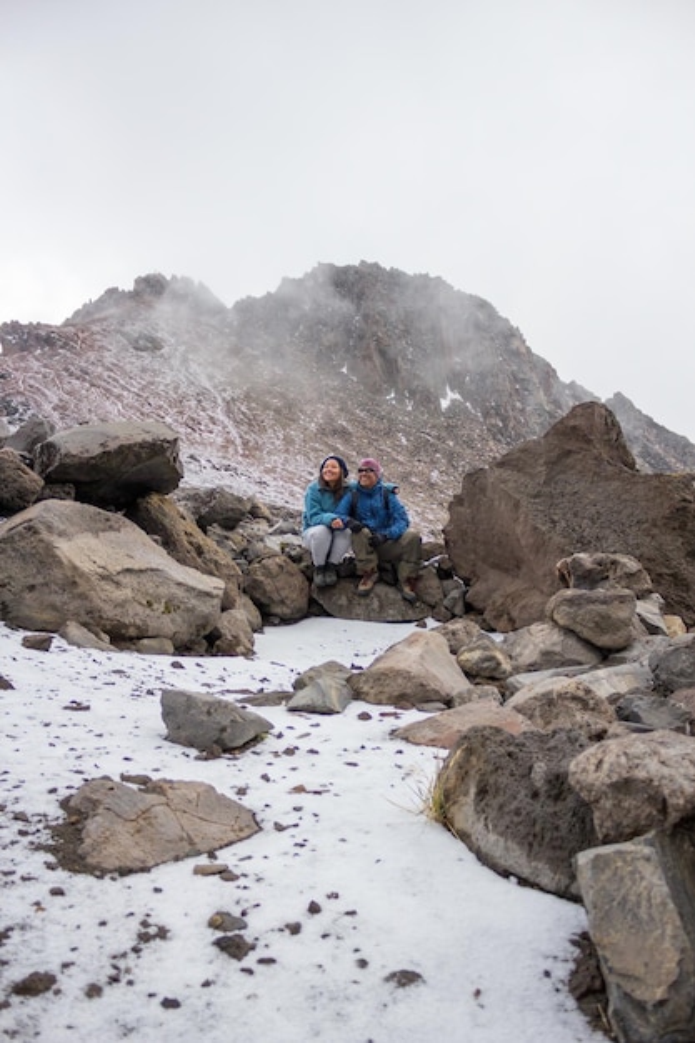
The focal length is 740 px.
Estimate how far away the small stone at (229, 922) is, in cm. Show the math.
Opposite edges: (207, 922), (246, 924)
Physical span ≈ 13.1 cm
Span in pixels = √((246 − 207)² + (924 − 922)²) = 39 px
Distance from the camera = focal length × physical span / span in pixels = 740 × 13.1 / 39 = 248.6 cm
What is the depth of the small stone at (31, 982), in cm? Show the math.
Opposite edges: (11, 992), (56, 976)
Physical span ≈ 13.4 cm
Span in pixels = √((56 − 11)² + (992 − 976)²) = 48 px
Distance from the camera = focal length × physical span / span in pixels = 740 × 13.4 / 48 = 206.6 cm
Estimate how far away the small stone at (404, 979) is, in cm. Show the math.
Opposite edges: (385, 982), (420, 973)
Physical span ≈ 10.9 cm
Span in pixels = √((420 − 385)² + (982 − 973)²) = 36 px
Distance from the camera = focal length × physical span / span in pixels = 740 × 10.9 / 36 = 224.1 cm
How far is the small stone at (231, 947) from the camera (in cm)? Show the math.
Opposite edges: (216, 937), (243, 959)
Physical span ≈ 10.9 cm
Span in pixels = √((243 − 216)² + (959 − 937)²) = 35 px
Distance from the camera = focal length × physical span / span in pixels = 740 × 10.9 / 35 = 230.5 cm
